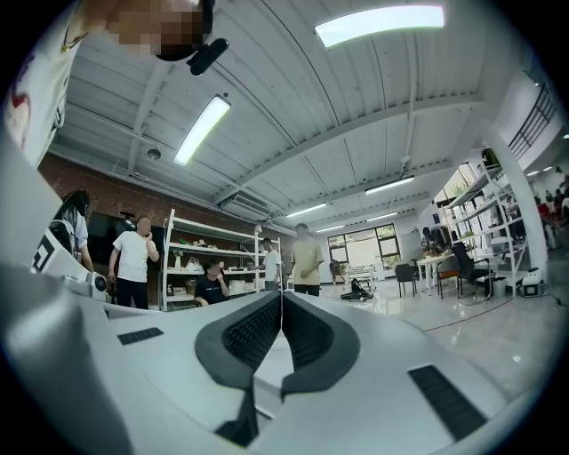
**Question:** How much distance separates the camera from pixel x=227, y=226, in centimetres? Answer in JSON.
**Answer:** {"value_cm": 356.0}

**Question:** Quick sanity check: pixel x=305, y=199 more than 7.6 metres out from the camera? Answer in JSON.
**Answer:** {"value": false}

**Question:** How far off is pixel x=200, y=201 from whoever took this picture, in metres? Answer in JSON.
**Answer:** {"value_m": 2.920}

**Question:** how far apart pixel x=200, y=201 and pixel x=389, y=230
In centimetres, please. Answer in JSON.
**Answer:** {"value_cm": 708.6}

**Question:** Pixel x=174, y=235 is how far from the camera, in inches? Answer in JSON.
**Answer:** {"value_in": 92.9}

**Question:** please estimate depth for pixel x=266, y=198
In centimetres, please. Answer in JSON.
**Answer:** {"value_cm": 369.3}

